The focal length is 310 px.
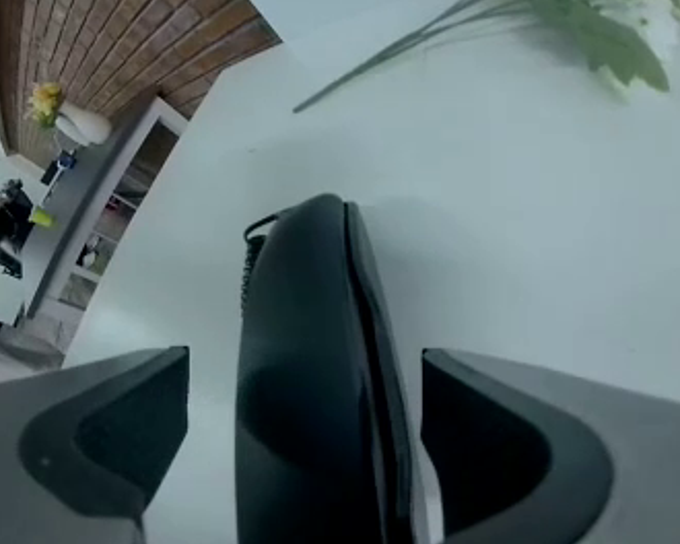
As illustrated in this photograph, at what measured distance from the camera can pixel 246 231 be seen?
23.0 centimetres

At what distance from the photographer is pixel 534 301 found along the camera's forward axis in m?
0.12

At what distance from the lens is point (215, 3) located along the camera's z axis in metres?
0.46

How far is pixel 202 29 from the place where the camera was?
538 millimetres

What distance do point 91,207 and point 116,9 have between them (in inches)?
22.23

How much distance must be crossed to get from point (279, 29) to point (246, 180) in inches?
9.11

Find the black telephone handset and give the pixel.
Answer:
[320,464]

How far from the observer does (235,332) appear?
0.659 ft

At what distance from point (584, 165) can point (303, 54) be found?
0.31m

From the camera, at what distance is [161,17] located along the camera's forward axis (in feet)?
1.68

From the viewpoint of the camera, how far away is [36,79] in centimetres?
91.3

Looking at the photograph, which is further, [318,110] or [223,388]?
[318,110]

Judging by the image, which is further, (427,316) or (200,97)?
(200,97)

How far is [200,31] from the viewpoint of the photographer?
0.55m

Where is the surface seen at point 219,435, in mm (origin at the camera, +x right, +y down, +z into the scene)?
(-70, 102, 178)

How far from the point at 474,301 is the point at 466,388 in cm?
6.7

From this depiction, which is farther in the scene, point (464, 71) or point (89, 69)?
point (89, 69)

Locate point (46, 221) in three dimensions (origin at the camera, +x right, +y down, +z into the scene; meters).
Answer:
(-1.128, -0.138, 0.898)
